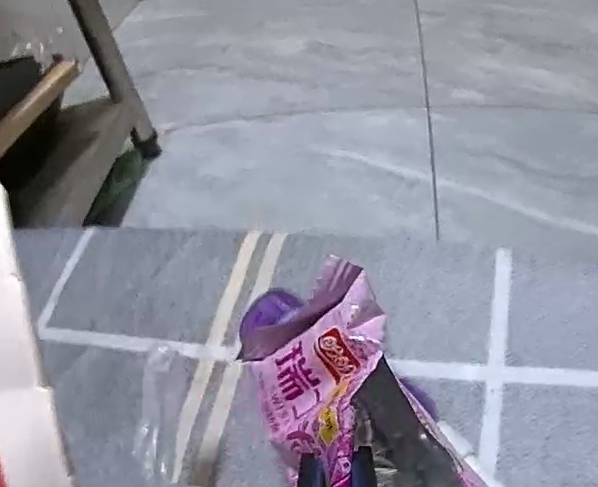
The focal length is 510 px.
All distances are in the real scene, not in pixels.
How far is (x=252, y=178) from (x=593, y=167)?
1.487 feet

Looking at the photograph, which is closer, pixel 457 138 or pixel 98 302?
pixel 98 302

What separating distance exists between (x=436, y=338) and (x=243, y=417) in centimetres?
9.2

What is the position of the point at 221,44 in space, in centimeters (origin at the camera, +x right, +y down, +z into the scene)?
(-16.4, -41.8, 100.7)

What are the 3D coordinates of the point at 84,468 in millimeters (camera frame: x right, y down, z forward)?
(-104, 101, 210)

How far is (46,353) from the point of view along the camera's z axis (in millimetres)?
258

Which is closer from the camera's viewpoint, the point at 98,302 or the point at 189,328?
the point at 189,328

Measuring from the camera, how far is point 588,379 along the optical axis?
0.188 metres

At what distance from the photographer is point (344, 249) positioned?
262 mm

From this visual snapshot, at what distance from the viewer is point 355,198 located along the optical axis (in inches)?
24.53

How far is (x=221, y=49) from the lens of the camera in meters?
0.991

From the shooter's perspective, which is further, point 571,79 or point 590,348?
point 571,79

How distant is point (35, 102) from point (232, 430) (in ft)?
1.620

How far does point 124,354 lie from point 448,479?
0.183 meters

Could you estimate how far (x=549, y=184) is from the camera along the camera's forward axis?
1.920ft

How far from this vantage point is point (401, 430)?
0.124 meters

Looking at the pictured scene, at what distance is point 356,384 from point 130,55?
116.2 cm

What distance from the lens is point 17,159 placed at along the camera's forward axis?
2.087 ft

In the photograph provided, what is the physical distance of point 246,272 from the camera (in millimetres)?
265

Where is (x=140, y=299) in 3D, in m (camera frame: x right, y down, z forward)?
(-0.086, 0.028, 0.269)

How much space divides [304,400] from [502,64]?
0.814 meters

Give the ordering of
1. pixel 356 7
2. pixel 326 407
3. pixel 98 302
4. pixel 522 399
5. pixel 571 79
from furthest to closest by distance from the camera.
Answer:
pixel 356 7, pixel 571 79, pixel 98 302, pixel 522 399, pixel 326 407

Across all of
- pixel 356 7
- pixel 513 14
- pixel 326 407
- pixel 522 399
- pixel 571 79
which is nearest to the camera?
pixel 326 407
